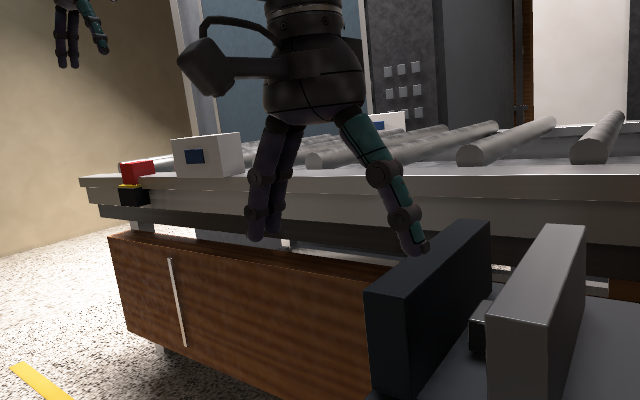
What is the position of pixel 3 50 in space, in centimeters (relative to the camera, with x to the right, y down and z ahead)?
(-343.8, -162.4, 447.9)

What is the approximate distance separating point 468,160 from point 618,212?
0.325m

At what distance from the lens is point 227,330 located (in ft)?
4.775

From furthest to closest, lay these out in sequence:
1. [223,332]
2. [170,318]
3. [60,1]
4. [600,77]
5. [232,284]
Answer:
[600,77]
[170,318]
[223,332]
[232,284]
[60,1]

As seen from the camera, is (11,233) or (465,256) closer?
(465,256)

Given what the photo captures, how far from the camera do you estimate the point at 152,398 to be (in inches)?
70.47

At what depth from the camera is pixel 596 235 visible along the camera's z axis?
791mm

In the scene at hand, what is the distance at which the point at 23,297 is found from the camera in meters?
3.212

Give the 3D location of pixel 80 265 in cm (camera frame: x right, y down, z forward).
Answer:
(-226.1, 61.8, 389.4)

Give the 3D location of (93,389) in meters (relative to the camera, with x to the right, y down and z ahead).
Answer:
(-1.046, 0.875, 1.905)

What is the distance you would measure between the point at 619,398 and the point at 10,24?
19.442ft

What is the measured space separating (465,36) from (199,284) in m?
2.184

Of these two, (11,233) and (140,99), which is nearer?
(11,233)

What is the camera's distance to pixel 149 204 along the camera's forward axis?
5.766ft

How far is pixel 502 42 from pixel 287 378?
10.122 feet

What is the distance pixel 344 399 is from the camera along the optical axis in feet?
3.864

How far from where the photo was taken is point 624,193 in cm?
73.0

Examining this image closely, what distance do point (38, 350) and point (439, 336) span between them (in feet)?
8.825

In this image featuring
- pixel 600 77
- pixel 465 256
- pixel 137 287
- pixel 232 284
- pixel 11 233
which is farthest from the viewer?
pixel 11 233

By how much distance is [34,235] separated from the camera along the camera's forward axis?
4764mm

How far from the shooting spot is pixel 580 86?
6.763ft

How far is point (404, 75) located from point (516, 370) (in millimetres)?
2352

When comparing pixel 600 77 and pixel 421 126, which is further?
pixel 421 126
